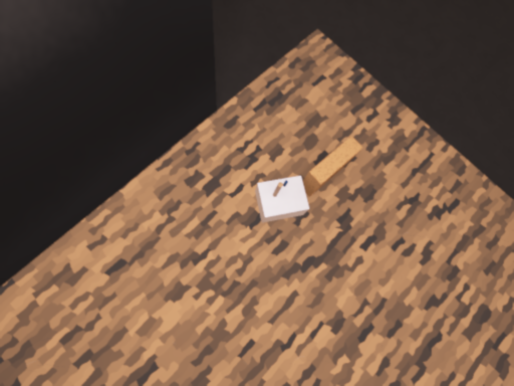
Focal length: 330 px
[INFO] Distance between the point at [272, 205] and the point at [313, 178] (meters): 0.07 meters
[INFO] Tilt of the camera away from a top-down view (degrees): 17°
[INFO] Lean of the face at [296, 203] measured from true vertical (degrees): 90°
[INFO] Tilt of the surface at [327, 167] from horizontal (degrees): 0°
